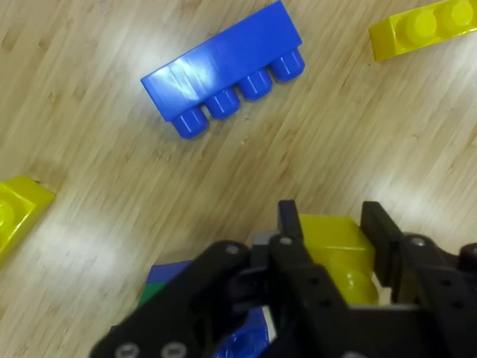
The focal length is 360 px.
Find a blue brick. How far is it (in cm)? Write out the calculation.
Pixel: (255, 46)
Opposite edges: (160, 112), (297, 32)
Size in the image = sqrt((297 - 160)**2 + (112 - 32)**2) = 159 px
Actual size ~ 12.5 cm
Distance = focal length * actual size / size in the image = 360 * 12.5 / 159 = 28.3 cm
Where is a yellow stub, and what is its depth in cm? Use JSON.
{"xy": [7, 213], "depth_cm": 25.9}
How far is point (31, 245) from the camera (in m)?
0.32
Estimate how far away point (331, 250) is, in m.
0.15
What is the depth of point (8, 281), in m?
0.32
